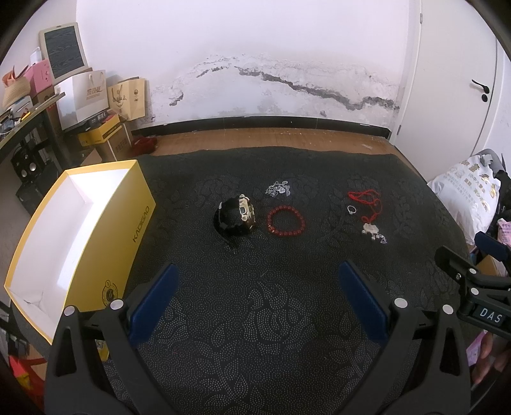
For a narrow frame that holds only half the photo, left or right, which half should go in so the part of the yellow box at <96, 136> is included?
left
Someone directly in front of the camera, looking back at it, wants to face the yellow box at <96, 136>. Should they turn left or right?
right
